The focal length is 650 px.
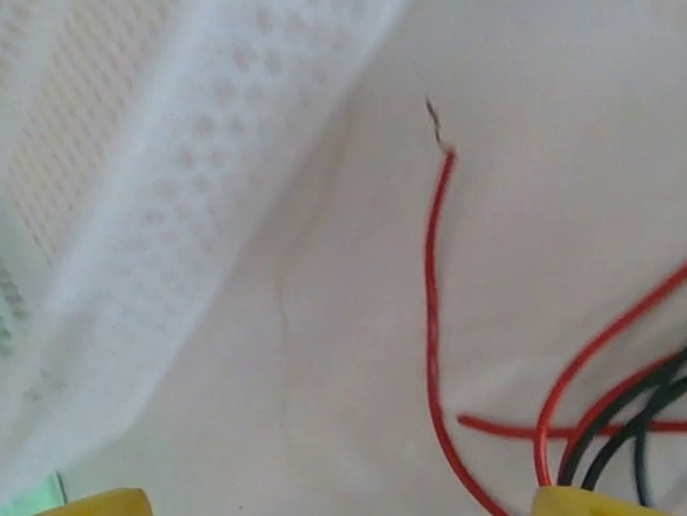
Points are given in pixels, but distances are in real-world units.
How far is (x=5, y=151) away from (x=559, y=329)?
330 mm

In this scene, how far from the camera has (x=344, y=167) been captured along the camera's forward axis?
23.5 cm

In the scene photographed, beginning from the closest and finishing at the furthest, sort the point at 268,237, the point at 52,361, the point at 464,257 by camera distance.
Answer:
the point at 52,361 → the point at 464,257 → the point at 268,237

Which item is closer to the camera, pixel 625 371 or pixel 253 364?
pixel 625 371

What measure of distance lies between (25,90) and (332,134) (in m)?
0.215

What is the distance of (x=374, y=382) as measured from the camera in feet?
0.744

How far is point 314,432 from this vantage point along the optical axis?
0.797 ft

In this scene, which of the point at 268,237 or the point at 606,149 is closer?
the point at 606,149

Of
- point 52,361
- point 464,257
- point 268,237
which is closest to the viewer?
point 52,361

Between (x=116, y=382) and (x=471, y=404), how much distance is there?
0.133 metres

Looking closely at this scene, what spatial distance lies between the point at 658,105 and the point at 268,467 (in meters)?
0.188

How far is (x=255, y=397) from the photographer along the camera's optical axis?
0.262 m

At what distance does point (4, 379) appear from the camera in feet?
0.567

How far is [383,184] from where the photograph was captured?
0.225 m

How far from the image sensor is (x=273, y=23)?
0.155 m

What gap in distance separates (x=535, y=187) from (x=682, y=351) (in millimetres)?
60

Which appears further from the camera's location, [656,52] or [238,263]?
[238,263]

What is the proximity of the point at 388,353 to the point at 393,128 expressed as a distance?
0.077 m

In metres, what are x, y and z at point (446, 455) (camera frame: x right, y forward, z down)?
(0.033, 0.208, 0.064)

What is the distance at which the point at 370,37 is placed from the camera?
0.686ft

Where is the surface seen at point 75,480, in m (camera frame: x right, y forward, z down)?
(-0.146, 0.345, 0.121)

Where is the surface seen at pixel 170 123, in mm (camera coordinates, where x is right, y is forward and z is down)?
(-37, 138, -28)

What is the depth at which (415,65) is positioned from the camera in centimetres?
21.7
